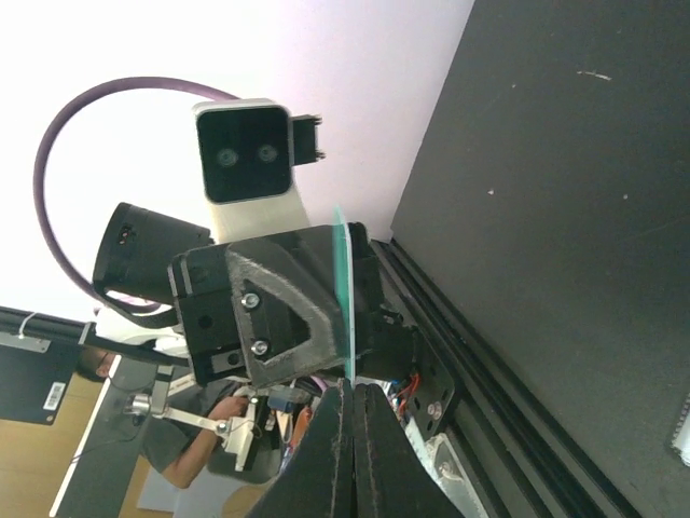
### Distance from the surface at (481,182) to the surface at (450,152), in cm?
Approx. 10.9cm

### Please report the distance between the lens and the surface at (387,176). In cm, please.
Approx. 71.6cm

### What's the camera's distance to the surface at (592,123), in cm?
Approx. 30.5cm

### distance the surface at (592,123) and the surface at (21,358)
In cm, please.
Approx. 93.0cm

